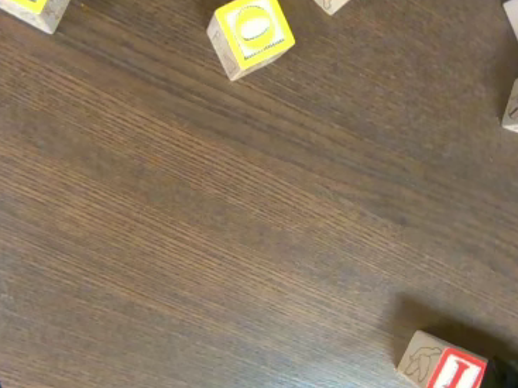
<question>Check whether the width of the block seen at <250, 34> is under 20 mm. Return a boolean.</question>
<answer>false</answer>
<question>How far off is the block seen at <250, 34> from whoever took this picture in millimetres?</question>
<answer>218 mm</answer>
